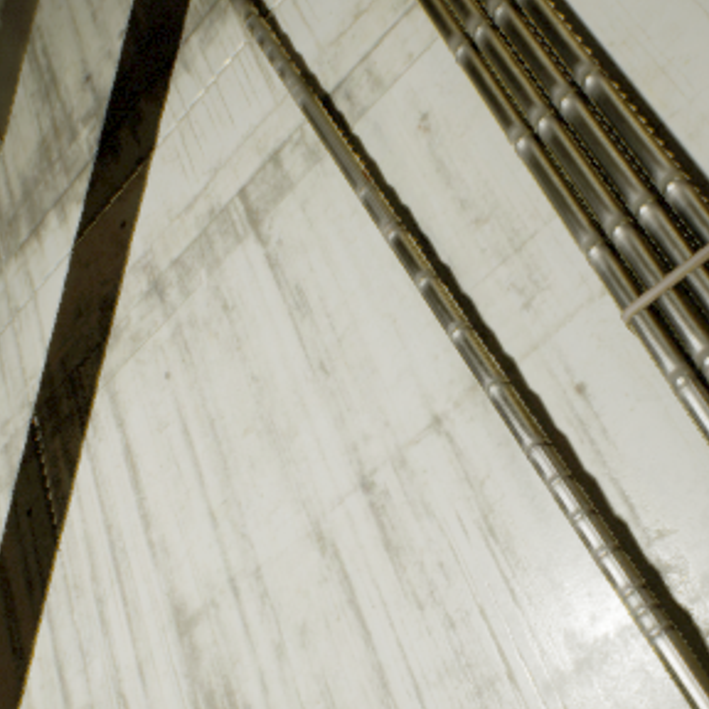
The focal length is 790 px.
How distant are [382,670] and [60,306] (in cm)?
340

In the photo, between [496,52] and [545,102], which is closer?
[545,102]

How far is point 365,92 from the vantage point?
13.1ft

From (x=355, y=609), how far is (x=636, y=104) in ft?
7.38

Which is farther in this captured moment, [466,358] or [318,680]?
[318,680]

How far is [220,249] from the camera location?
174 inches

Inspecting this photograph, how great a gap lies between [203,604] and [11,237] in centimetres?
341

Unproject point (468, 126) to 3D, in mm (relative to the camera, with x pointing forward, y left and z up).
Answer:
(3499, -518, 950)

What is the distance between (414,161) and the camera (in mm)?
3656

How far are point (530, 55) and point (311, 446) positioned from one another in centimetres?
185

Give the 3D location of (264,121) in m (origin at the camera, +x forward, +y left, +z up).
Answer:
(4.47, 0.43, 1.18)

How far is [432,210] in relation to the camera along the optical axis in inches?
138

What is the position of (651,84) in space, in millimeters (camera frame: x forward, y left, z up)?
(2953, -1118, 985)

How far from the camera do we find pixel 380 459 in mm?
3305

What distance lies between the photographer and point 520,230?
10.4 ft

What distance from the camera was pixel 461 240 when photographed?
132 inches

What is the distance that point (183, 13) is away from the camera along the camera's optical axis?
5.30 metres

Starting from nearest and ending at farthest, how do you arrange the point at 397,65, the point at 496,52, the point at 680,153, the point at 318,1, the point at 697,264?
the point at 697,264 → the point at 680,153 → the point at 496,52 → the point at 397,65 → the point at 318,1

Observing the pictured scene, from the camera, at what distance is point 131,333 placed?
477 centimetres

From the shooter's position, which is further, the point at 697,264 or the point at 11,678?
the point at 11,678

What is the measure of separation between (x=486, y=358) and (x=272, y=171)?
6.19 ft

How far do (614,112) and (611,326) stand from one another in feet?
2.50

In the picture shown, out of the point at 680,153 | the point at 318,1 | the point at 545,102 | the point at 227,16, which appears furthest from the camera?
the point at 227,16
